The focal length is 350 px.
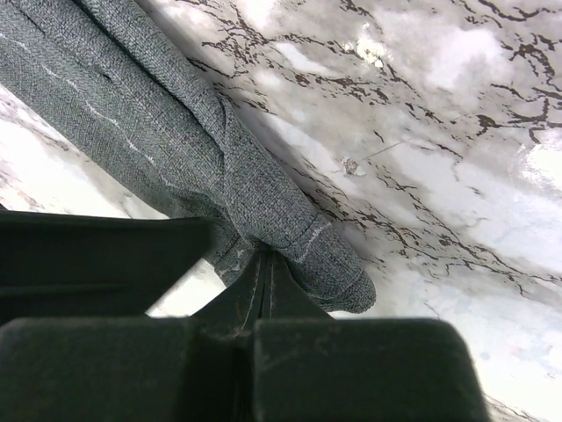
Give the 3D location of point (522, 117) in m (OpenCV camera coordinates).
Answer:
(0.060, -0.024, 0.086)

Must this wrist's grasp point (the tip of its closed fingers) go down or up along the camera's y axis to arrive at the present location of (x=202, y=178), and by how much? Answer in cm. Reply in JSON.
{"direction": "up", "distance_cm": 3.3}

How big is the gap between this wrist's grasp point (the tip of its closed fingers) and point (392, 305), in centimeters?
5.8

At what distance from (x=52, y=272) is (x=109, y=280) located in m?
0.02

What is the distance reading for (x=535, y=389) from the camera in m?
0.14

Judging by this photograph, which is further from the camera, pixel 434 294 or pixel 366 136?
pixel 434 294

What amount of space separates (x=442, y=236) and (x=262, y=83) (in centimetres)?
8.1

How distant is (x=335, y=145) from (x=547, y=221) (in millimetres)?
67

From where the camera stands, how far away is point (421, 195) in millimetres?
113

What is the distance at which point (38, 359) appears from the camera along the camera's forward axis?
3.2 centimetres

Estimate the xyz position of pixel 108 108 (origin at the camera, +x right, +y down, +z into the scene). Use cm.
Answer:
(-7.2, -4.3, 14.0)

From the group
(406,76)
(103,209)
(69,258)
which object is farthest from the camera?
(103,209)

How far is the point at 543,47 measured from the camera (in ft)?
0.25

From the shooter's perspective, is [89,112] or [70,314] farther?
[89,112]

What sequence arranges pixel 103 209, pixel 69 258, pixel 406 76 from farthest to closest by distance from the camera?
pixel 103 209 → pixel 69 258 → pixel 406 76

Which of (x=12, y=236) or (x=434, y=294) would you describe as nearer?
(x=12, y=236)

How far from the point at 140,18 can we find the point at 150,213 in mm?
116

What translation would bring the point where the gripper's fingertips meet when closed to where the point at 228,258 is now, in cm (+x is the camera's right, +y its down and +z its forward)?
(-1.9, 0.1, 1.1)

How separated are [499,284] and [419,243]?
30mm

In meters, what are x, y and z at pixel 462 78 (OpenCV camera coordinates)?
(0.046, -0.034, 0.088)

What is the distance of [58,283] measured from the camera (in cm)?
11.2

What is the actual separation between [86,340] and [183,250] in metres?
0.10

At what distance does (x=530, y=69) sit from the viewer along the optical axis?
0.262 ft

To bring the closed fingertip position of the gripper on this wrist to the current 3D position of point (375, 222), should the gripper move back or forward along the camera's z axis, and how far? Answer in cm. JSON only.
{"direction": "back", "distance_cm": 2.0}

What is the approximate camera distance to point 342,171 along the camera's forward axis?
12.3cm

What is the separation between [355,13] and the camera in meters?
0.09

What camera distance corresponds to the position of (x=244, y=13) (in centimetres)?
10.5
